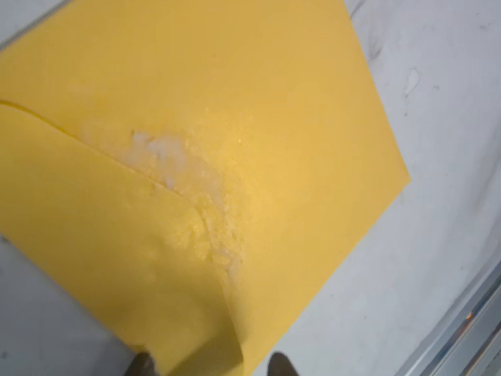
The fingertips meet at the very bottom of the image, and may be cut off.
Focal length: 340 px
**How far do you have to raise or lower the gripper, in its own frame, to point straight at the envelope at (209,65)?
(1) 7 cm down
(2) 7 cm up**
2

**Would a 7.1 cm advance of the TCP along its approach vector fall short of the envelope?
(1) Yes
(2) No**
2

